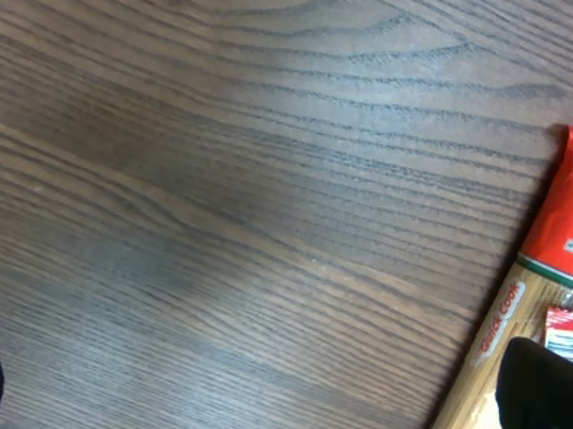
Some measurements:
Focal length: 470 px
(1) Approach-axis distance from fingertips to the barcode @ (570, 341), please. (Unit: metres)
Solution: 0.093 m.
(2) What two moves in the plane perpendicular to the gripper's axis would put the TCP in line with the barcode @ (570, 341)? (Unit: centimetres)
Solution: 15.1 cm to the right, then 8.1 cm down.
